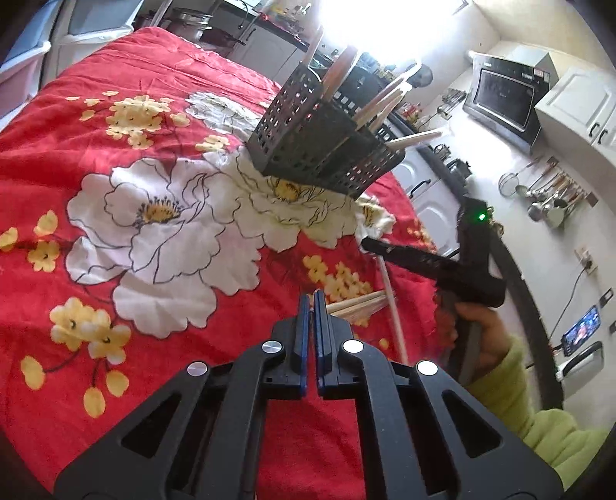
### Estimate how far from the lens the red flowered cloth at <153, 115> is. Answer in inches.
6.9 inches

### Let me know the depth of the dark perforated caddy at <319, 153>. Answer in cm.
24.6 centimetres

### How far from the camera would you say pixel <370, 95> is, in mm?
267 millimetres

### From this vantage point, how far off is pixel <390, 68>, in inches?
71.5 inches

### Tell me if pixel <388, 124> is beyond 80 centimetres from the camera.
yes

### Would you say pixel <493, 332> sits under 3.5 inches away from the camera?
no

